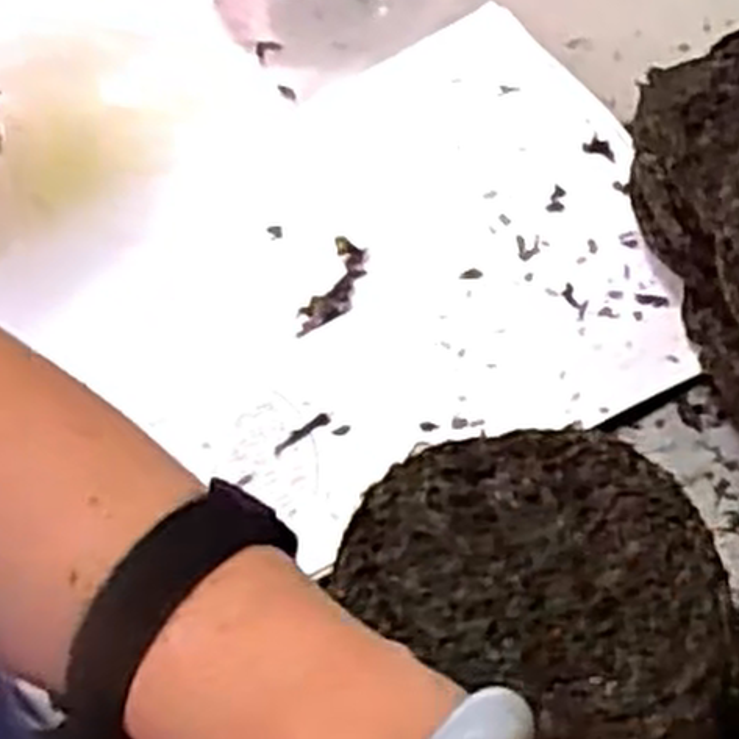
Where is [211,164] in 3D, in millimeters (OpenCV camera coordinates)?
(-124, -165, 985)

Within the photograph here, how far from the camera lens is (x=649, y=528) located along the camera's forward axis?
2.066ft

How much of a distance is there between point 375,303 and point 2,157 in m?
0.360

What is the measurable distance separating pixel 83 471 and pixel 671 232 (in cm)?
54.1

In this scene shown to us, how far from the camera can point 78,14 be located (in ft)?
3.534

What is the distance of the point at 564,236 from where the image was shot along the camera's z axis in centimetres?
87.3

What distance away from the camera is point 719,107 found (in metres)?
0.764

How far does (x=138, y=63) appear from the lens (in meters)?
1.045

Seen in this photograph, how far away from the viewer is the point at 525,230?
87.9 cm

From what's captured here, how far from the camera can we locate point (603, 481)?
0.645m

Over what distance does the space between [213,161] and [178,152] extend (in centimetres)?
3.4

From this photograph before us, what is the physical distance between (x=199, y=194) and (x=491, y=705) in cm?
71.9

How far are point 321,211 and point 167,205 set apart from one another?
0.411ft

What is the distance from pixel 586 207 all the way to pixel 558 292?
86 mm

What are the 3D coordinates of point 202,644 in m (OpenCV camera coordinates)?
(-0.040, 0.068, 0.318)

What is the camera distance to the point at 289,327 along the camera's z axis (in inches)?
34.44

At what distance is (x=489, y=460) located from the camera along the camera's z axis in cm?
65.7

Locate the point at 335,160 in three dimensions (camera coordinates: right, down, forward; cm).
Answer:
(-2.6, -16.7, 96.1)

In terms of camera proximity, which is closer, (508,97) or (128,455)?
(128,455)
